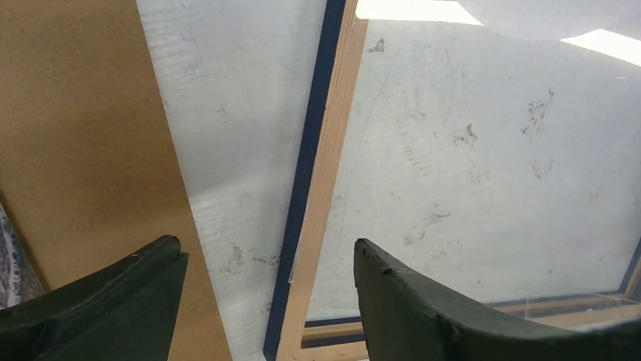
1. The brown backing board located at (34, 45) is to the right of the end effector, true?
no
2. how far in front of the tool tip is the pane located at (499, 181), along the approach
about 11.4 cm
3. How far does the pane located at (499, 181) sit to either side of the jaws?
right: 16.8 cm
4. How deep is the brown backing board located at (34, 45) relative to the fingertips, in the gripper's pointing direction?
about 6.0 cm
